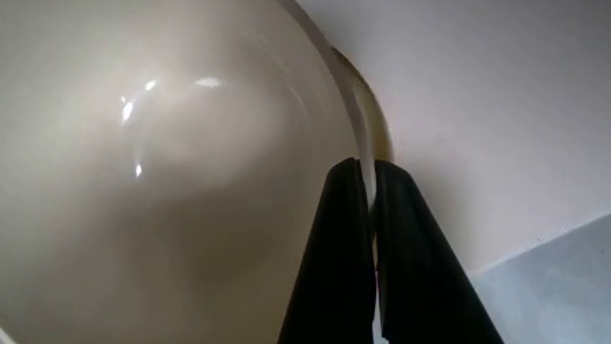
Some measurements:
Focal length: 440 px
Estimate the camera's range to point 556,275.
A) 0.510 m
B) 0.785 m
A)
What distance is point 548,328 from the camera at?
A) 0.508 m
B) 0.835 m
A)
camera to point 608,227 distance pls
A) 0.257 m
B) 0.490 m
B)
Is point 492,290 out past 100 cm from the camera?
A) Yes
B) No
B)
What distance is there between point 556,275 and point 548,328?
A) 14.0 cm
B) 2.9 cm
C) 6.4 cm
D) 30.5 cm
C)
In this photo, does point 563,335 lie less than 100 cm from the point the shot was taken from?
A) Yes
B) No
A)
